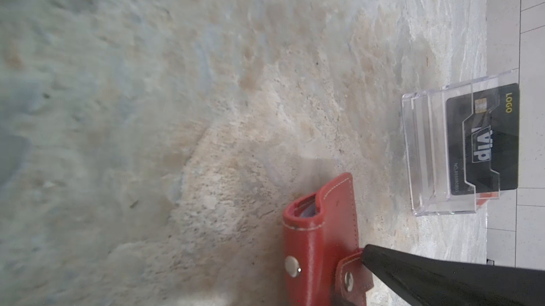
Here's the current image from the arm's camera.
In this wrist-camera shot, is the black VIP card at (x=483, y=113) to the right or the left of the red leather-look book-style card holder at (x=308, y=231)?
Right
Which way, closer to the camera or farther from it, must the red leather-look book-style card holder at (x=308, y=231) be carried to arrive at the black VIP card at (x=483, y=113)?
Farther
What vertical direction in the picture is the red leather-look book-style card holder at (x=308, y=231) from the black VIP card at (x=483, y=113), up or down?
Down
